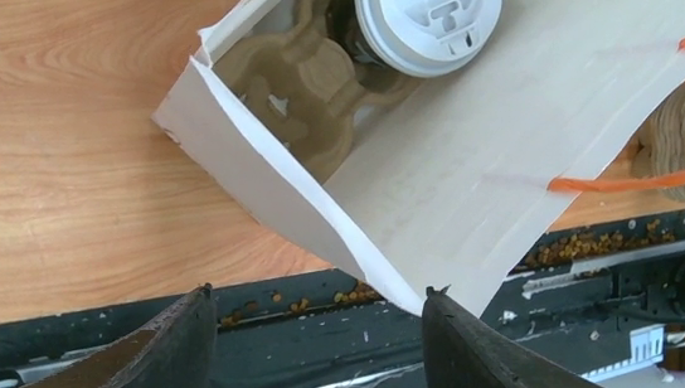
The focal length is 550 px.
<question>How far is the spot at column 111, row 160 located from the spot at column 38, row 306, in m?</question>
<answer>roughly 0.111 m</answer>
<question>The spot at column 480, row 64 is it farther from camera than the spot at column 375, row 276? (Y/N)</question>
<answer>Y</answer>
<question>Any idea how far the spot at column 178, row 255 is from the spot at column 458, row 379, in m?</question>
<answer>roughly 0.319 m</answer>
